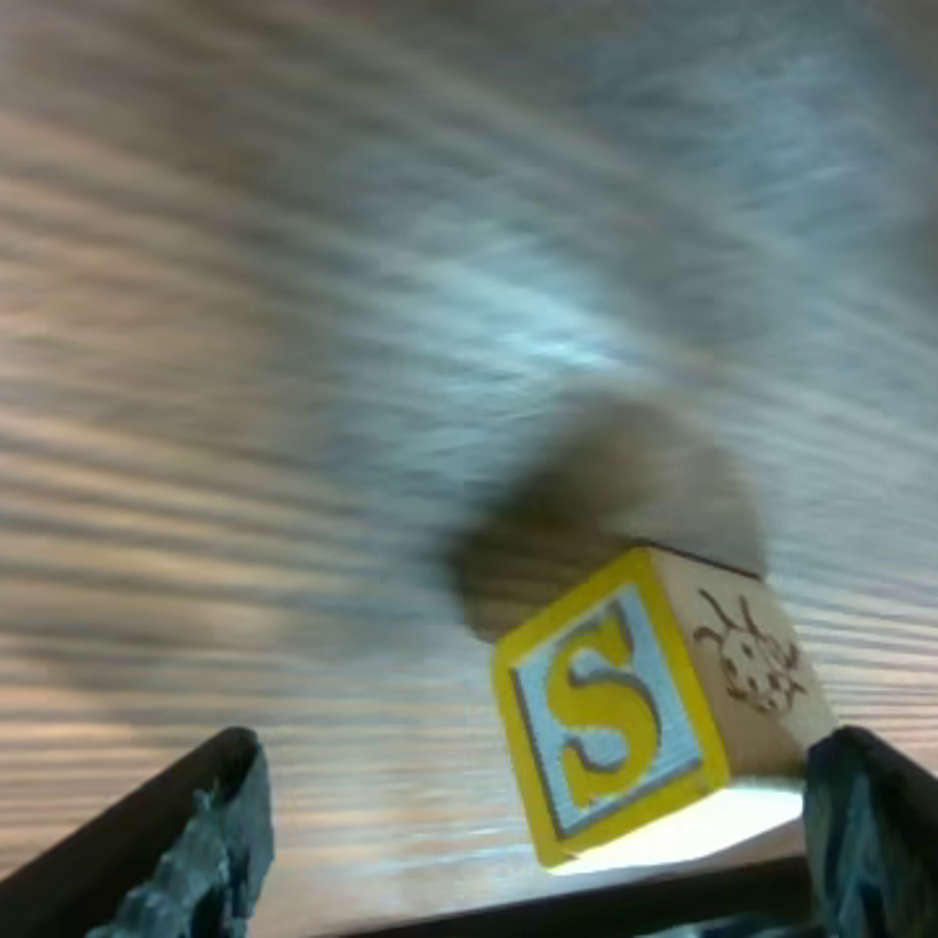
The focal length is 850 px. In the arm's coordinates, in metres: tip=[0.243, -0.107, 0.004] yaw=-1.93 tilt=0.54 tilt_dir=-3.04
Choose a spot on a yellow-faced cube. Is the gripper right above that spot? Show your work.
Yellow-faced cube: at (660, 699)
Where the gripper would land: (541, 770)
Gap right in the image ~ 0.014 m
Gap up in the image ~ 0.009 m
Image right, in the arm's axes = (cos(yaw), sin(yaw)) = (cos(-1.93), sin(-1.93)) = (-0.352, -0.936)
Image up, in the arm's axes = (-sin(yaw), cos(yaw)) = (0.936, -0.352)
Move = gap right * image right + gap up * image up = 0.014 * (-0.352, -0.936) + 0.009 * (0.936, -0.352) = (0.003, -0.016) m
New position = tip + move = (0.243, -0.107) + (0.003, -0.016) = (0.246, -0.123) m
Length of the move = sqrt(0.003**2 + (-0.016)**2) = 0.016 m
Lined up (within 0.02 m)? 0.016 < 0.02, so yes
